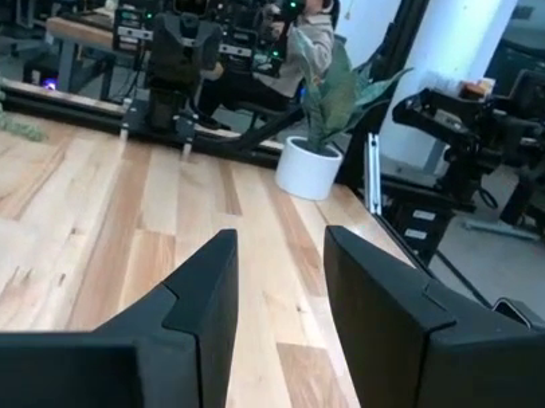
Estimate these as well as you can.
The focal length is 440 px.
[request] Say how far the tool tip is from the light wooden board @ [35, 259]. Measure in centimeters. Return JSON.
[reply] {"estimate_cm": 33.6}
